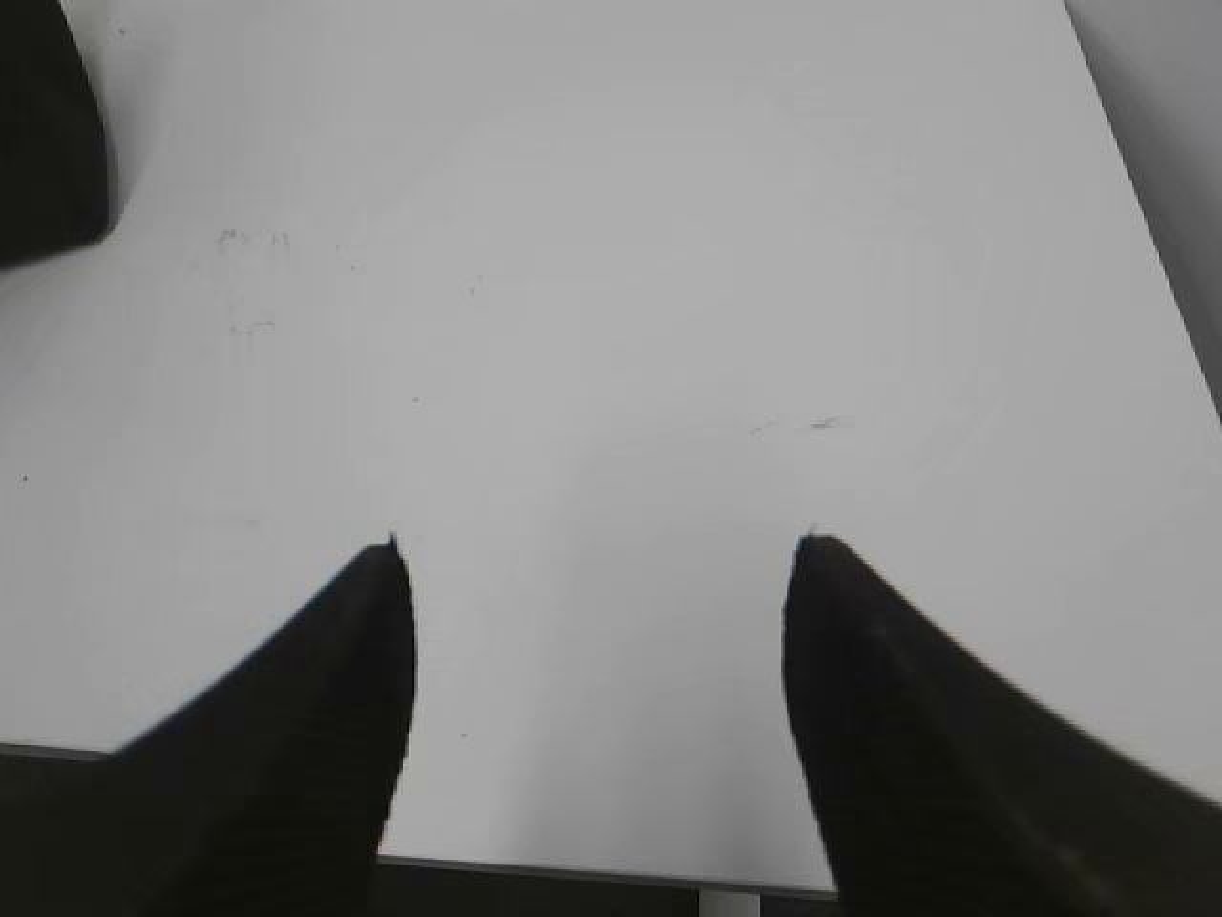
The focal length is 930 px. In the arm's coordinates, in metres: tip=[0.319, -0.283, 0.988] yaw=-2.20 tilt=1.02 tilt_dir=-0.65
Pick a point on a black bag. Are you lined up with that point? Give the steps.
Black bag: pixel (52, 138)
Spot straight below the gripper: (576, 881)
Offset right in the picture ~ -0.222 m
Offset up in the picture ~ 0.278 m
Picture right, in the arm's axes = (cos(yaw), sin(yaw)) = (cos(-2.20), sin(-2.20)) = (-0.589, -0.808)
Picture up, in the arm's axes = (-sin(yaw), cos(yaw)) = (0.808, -0.589)
Move = offset right * picture right + offset up * picture up = -0.222 * (-0.589, -0.808) + 0.278 * (0.808, -0.589) = (0.355, 0.016) m
Goal = tip + move = (0.319, -0.283) + (0.355, 0.016) = (0.674, -0.267) m
Distance to move = sqrt(0.355**2 + 0.016**2) = 0.355 m
Lined up (within 0.02 m)? 0.355 >= 0.02, so no
